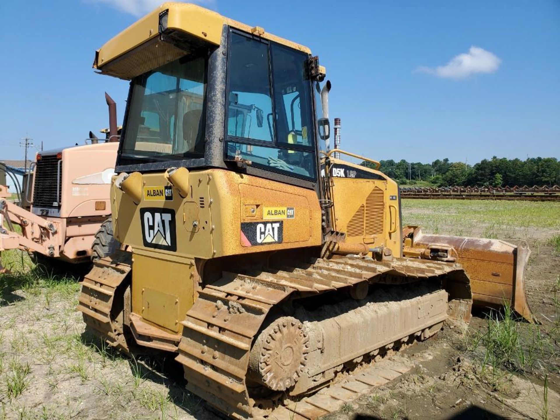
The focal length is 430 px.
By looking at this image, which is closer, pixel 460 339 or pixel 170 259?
pixel 170 259

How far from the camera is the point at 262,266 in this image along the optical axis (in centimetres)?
381

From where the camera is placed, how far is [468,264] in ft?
19.8

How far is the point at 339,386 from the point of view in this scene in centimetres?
394

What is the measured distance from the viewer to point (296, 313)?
12.0 feet

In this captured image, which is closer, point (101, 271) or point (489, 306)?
point (101, 271)

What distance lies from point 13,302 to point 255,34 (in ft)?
18.7

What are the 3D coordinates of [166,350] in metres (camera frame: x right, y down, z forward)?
(-0.96, 1.19, 3.66)

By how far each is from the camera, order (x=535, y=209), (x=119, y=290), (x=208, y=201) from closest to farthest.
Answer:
(x=208, y=201)
(x=119, y=290)
(x=535, y=209)

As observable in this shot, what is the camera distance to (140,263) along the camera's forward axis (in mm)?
4012

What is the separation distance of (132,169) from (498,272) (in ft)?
15.6

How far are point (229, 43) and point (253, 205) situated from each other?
1.27 meters

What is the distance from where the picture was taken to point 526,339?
16.3 feet

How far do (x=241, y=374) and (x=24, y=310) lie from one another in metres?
4.86

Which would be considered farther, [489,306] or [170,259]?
[489,306]

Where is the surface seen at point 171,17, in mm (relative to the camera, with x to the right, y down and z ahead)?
(-765, -1355, 3064)

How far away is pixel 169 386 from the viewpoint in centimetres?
390

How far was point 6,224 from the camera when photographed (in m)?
6.86

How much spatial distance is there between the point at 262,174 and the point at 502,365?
125 inches

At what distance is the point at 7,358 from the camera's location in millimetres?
4578

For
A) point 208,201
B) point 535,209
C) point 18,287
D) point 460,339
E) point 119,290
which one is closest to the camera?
point 208,201

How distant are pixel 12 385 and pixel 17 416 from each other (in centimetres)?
51

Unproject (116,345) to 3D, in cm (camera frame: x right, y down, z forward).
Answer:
(-155, 128, 411)
